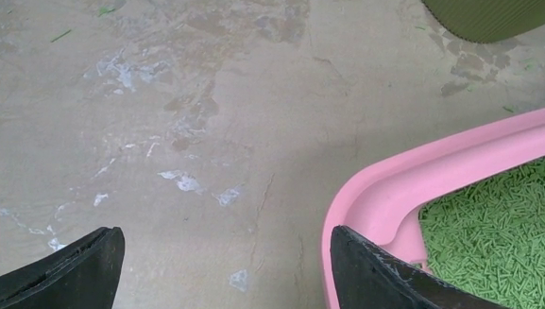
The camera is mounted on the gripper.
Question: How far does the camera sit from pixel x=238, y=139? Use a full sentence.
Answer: Pixel x=238, y=139 lies at roughly 362 millimeters from the camera.

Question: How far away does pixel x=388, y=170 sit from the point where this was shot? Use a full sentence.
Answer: The camera is separated from pixel x=388, y=170 by 278 millimeters.

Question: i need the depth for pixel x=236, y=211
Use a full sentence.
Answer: From the viewpoint of this photo, pixel x=236, y=211 is 341 millimeters away.

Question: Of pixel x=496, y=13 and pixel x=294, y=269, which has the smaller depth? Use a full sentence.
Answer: Of pixel x=294, y=269 and pixel x=496, y=13, the one nearer the lens is pixel x=294, y=269.

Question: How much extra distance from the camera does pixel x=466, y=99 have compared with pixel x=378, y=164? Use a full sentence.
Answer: Behind pixel x=378, y=164, at a greater camera distance, sits pixel x=466, y=99, by 129 millimeters.

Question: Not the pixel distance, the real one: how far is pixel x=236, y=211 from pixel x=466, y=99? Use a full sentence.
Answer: The estimated distance from pixel x=466, y=99 to pixel x=236, y=211 is 253 millimeters.

